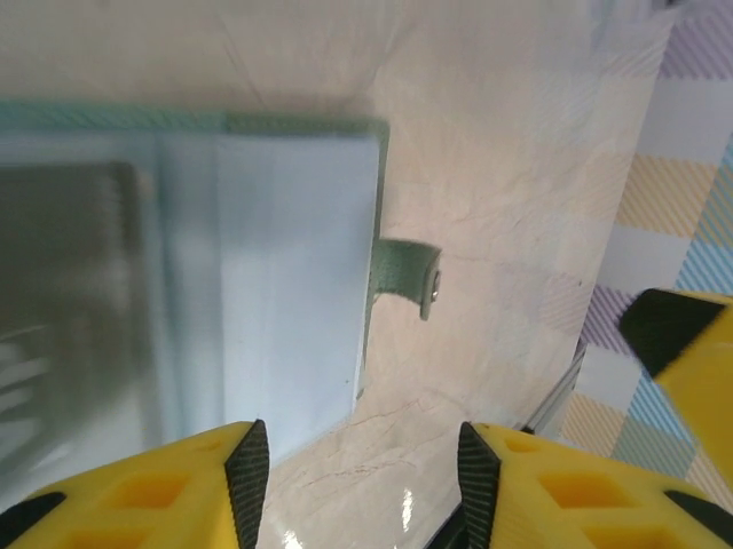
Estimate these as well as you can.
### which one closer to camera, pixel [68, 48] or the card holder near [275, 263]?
pixel [68, 48]

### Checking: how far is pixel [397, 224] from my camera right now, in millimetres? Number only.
176

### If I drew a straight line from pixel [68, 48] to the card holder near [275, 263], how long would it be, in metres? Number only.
0.063

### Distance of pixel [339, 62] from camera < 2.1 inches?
no

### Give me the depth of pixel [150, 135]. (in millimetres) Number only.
90

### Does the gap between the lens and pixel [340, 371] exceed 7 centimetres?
yes

